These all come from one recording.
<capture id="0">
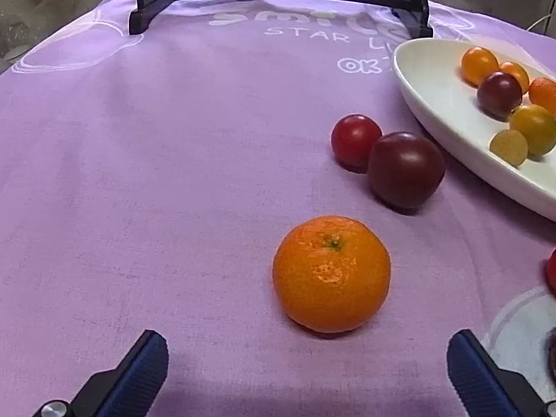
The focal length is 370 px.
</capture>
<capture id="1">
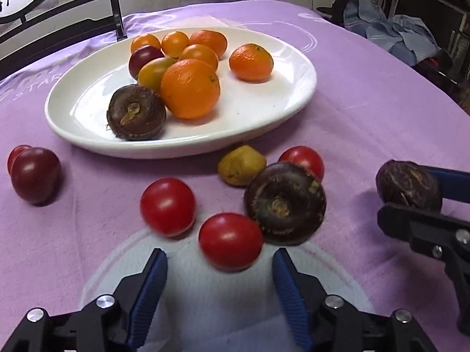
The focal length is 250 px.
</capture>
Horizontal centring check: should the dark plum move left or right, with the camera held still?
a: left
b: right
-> b: right
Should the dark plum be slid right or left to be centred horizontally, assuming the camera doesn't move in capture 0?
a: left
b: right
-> a: left
